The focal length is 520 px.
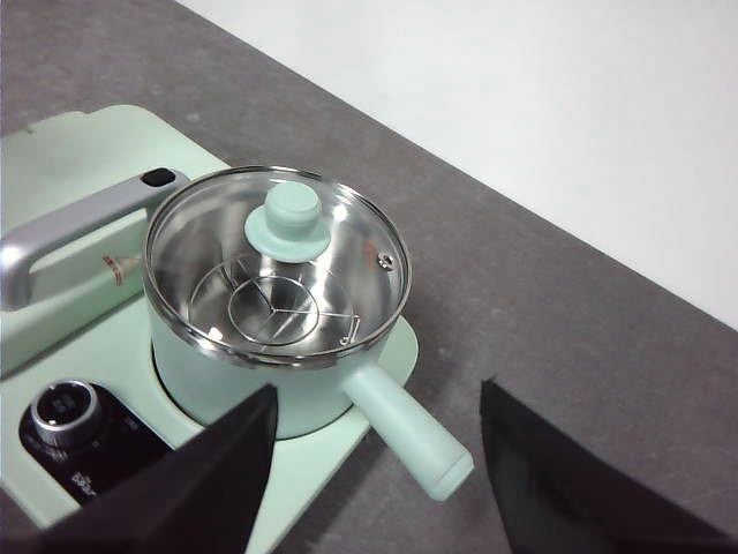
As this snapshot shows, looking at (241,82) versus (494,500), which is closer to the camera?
(494,500)

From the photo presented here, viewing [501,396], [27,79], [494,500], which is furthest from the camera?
[27,79]

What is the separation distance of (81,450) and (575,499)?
30.1 cm

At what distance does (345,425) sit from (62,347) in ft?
0.61

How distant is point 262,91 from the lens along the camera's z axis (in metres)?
0.72

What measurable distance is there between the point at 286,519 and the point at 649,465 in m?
0.33

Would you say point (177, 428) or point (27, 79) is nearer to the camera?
point (177, 428)

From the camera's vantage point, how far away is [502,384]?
47.3 centimetres

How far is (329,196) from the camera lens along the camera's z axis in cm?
36.4

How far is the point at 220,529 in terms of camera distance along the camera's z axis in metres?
0.09

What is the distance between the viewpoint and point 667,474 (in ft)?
1.47

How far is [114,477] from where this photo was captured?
0.29 meters

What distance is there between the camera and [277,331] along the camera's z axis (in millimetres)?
359

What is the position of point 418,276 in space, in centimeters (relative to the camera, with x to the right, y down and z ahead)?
(4.2, 0.1, 54.3)

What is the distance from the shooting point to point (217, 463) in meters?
0.09

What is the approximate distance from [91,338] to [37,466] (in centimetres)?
8.7

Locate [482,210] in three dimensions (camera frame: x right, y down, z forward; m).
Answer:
(0.131, -0.081, 0.653)
